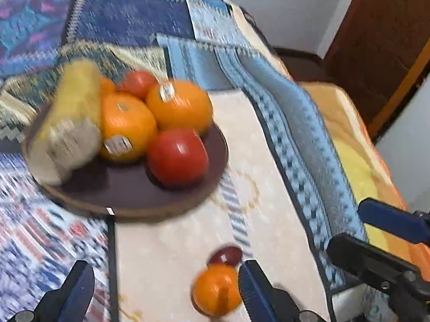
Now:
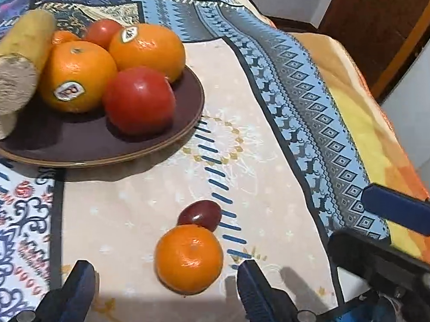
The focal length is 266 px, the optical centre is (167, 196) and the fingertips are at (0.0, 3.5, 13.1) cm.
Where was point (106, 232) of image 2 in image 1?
[152, 269]
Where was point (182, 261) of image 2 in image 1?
[215, 293]
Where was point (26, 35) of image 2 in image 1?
[86, 95]
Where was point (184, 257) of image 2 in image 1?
[216, 290]
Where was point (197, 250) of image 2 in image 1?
[226, 285]
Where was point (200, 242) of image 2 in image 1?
[225, 276]
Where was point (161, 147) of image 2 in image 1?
[195, 198]
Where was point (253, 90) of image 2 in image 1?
[268, 144]
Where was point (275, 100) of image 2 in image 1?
[287, 153]
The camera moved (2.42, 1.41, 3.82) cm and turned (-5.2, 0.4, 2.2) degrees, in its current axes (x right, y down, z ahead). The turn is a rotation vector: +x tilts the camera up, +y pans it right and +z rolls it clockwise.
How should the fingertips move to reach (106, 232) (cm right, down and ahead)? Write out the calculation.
In image 1: (152, 269)
Lens distortion: small
Corrected for the turn = (152, 269) rotated by (5.2, -0.4, -2.2) degrees = (153, 244)
Disparity in x = 153 - 106 = 47 px
Pixels from centre = 153 - 167 = -14 px
Depth = (focal length * move right - pixels from centre * move ahead) / disparity = (266 * 2.42 - (-14) * 3.82) / 47 = (643.72 - (-53.48)) / 47 = 697.2 / 47 = 14.8 cm
Right of the camera = (x - centre x) * depth / focal length = (106 - 167) * 14.8 / 266 = -3.4 cm
Down from the camera = (y - centre y) * depth / focal length = (232 - 196) * 14.8 / 266 = 2.0 cm
Offset = (right, down, depth) - fingertips = (-3.4, 2.0, 14.8) - (0.0, 3.5, 13.1) = (-3.4, -1.5, 1.7) cm
Between the fingers? no
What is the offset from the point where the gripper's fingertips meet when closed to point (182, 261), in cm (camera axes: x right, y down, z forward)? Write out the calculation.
In image 1: (215, 293)
Lens distortion: too large to triangulate
Depth by eye ≈ 12.2 cm
Right of the camera = (x - centre x) * depth / focal length = (182 - 167) * 12.2 / 266 = 0.7 cm
Down from the camera = (y - centre y) * depth / focal length = (261 - 196) * 12.2 / 266 = 3.0 cm
Offset = (right, down, depth) - fingertips = (0.7, 3.0, 12.2) - (0.0, 3.5, 13.1) = (0.7, -0.5, -0.9) cm
Between the fingers? yes
